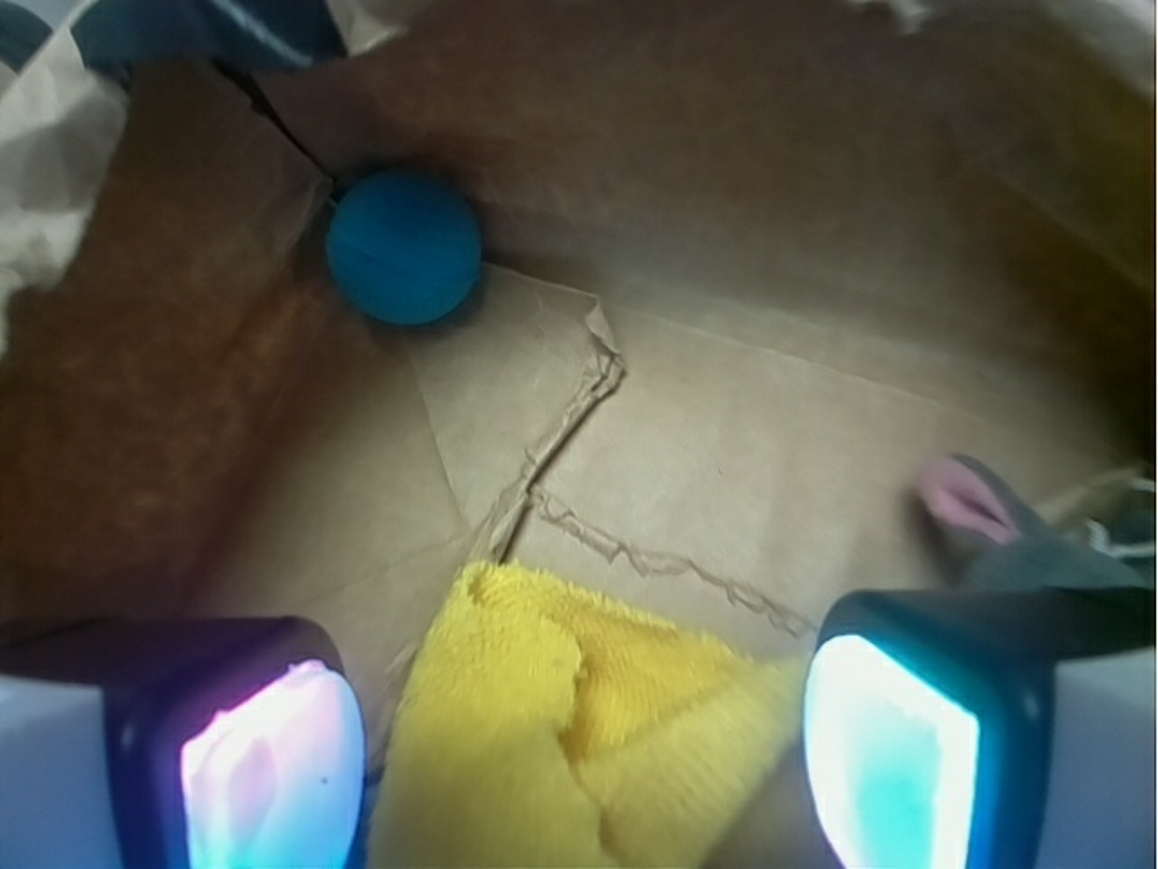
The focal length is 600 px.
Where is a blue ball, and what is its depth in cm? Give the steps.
Location: (406, 248)
Endpoints: (324, 248), (482, 248)
Size in the image = 482 - 324 = 158 px
True size: about 4.1 cm
Depth = focal length * true size / size in the image = 600 * 4.1 / 158 = 15.6 cm
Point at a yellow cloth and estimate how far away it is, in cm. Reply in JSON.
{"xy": [579, 723], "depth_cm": 9.8}
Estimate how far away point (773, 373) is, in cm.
15.0
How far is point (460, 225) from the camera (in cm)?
15.4
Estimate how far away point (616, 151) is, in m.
0.147
